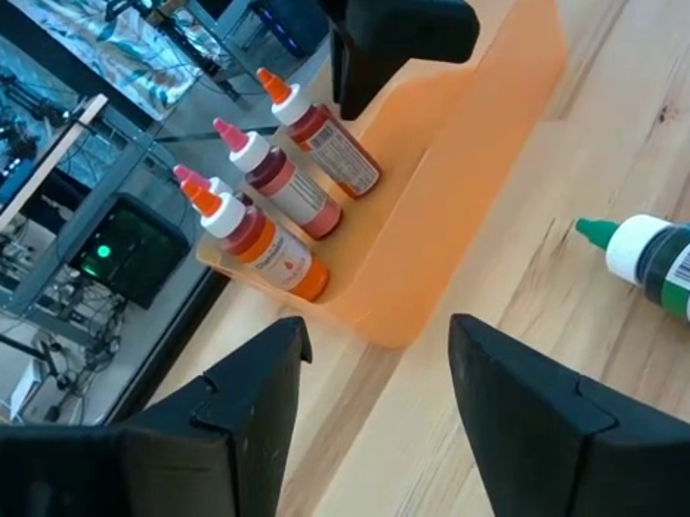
[request] Should the operator aim the camera further left or right to frame the white cap at (641, 228) in the middle?
[reply] Right
[request] If this photo were flipped left to right, would the orange-tipped bottle at (257, 238) appear to the right or left of the white cap at (641, 228)?
[reply] Right
